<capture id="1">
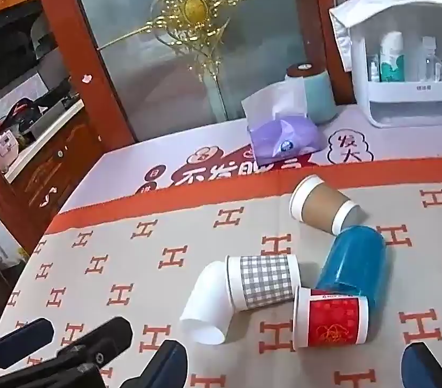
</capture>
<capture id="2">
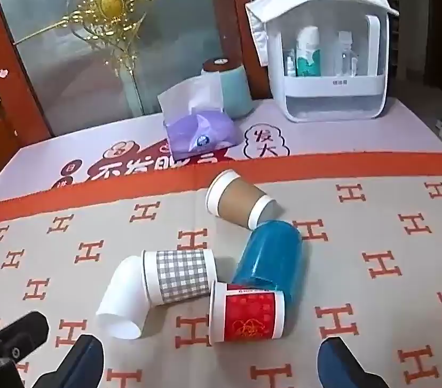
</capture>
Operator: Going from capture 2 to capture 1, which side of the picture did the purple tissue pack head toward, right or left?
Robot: right
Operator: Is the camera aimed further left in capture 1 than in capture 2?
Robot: yes
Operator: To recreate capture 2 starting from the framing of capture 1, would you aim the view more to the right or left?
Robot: right
